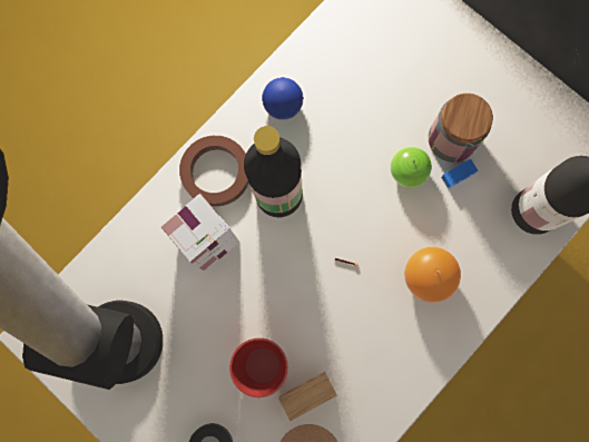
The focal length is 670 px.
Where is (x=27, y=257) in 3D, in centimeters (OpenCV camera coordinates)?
(-22.4, 3.1, 56.1)

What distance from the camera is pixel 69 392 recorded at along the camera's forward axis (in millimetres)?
1016

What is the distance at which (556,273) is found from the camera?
173.9 cm

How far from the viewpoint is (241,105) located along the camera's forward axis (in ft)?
3.572

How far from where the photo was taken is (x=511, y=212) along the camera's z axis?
104.6 cm

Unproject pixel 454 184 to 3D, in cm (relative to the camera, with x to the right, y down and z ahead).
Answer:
(25.2, -5.8, 104.3)

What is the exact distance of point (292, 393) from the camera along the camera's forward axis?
0.959 metres

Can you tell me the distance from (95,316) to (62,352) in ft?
0.224

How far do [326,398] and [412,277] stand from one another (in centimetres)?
21.3

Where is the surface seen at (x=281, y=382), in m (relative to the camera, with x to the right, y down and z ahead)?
(-0.019, 0.227, 0.938)

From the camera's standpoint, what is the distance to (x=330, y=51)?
1101 mm

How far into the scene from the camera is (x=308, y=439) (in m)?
0.991

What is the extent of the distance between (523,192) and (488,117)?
0.434 feet

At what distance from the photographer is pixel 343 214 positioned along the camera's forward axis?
105.3 cm

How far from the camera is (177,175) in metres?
1.071
